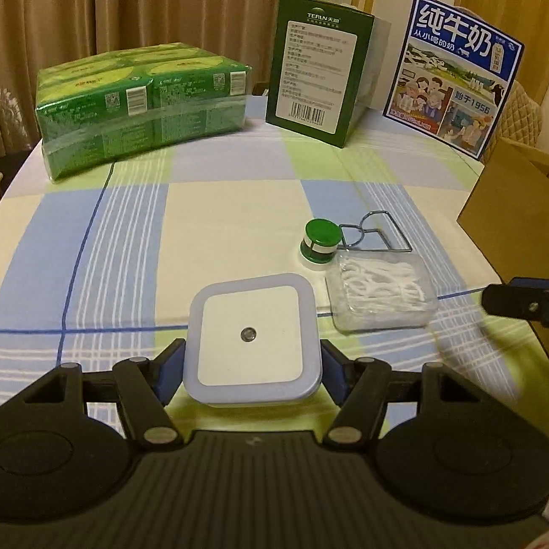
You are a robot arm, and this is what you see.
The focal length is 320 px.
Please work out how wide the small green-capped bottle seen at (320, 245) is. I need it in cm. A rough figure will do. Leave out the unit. 3
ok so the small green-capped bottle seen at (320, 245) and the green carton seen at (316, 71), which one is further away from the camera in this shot green carton
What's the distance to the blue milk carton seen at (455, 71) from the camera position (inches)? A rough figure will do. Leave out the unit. 16
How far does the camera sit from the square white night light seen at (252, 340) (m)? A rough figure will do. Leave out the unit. 0.14
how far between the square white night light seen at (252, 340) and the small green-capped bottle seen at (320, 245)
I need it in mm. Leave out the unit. 126
